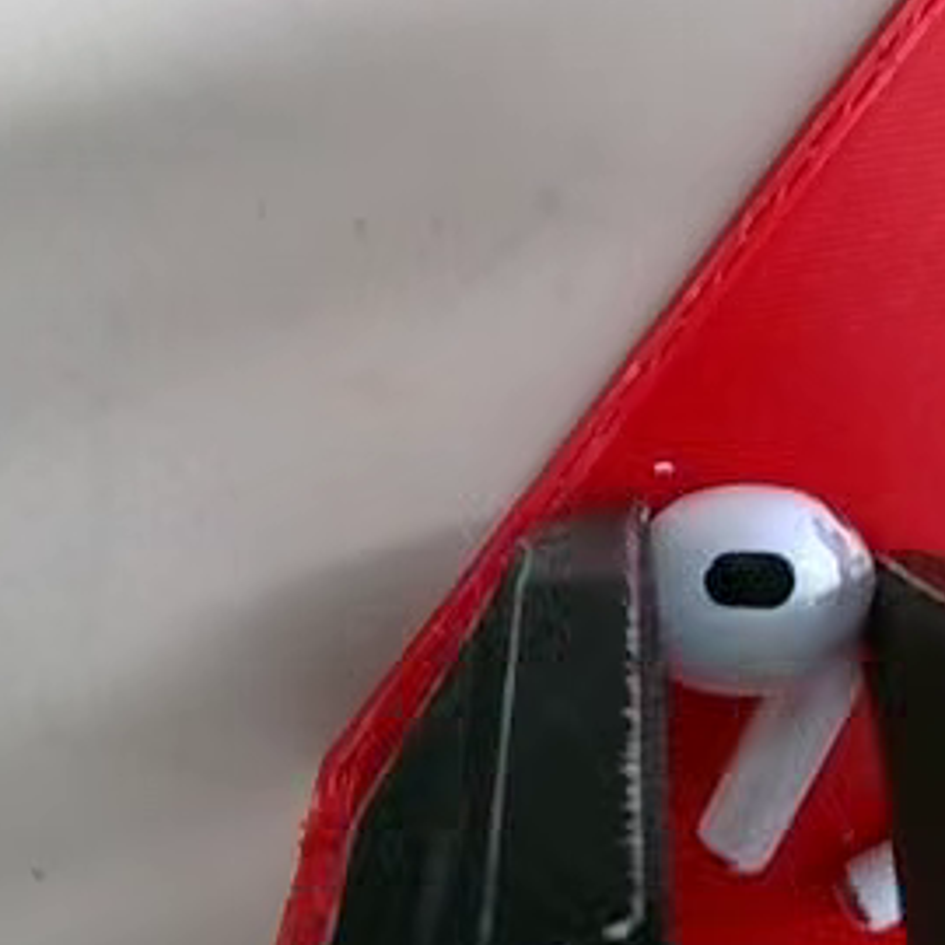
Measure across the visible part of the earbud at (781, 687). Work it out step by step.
True size ≈ 2.5 cm
Edge pixels: (750, 486), (799, 804)
Apparent size = √((799 - 750)² + (804 - 486)²) = 322 px
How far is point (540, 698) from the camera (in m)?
0.07
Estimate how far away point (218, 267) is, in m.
0.10
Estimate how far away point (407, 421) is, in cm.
10.2
